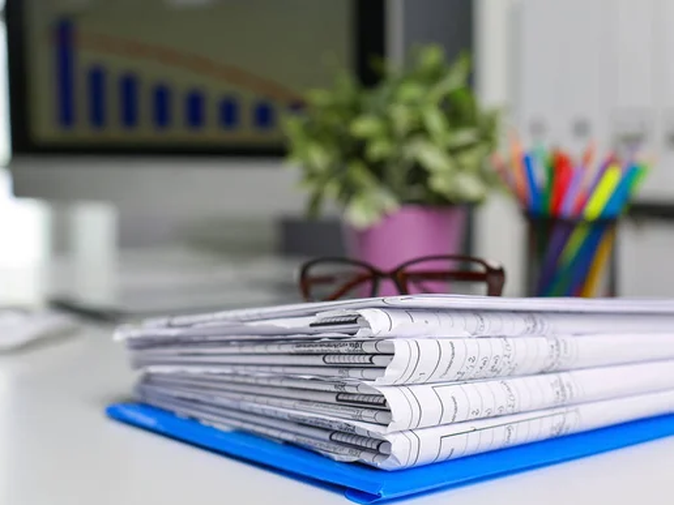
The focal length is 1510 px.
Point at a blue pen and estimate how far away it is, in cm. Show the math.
Position in the image: (532, 184)
Edges: (527, 153), (536, 213)
Span in pixels = sqrt((536 - 527)^2 + (213 - 153)^2) = 61 px
Real span: about 4.8 cm
Depth = focal length * real span / span in pixels = 1510 * 4.8 / 61 = 118.8 cm
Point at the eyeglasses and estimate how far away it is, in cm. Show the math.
Position in the image: (399, 279)
Edges: (299, 279), (503, 274)
Span in pixels = sqrt((503 - 299)^2 + (279 - 274)^2) = 204 px
Real span: about 13.6 cm
Depth = focal length * real span / span in pixels = 1510 * 13.6 / 204 = 100.7 cm
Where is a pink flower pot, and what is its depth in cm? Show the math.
Position in the image: (409, 239)
Edges: (352, 256), (465, 222)
Span in pixels = sqrt((465 - 352)^2 + (256 - 222)^2) = 118 px
Real span: about 10.1 cm
Depth = focal length * real span / span in pixels = 1510 * 10.1 / 118 = 129.2 cm
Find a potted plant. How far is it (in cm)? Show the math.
Position in the image: (399, 155)
Edges: (346, 234), (469, 59)
Span in pixels = sqrt((469 - 346)^2 + (234 - 59)^2) = 214 px
Real span: about 18.3 cm
Depth = focal length * real span / span in pixels = 1510 * 18.3 / 214 = 129.1 cm
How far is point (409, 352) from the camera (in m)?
0.836
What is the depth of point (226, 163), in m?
1.479
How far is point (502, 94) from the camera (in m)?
1.657
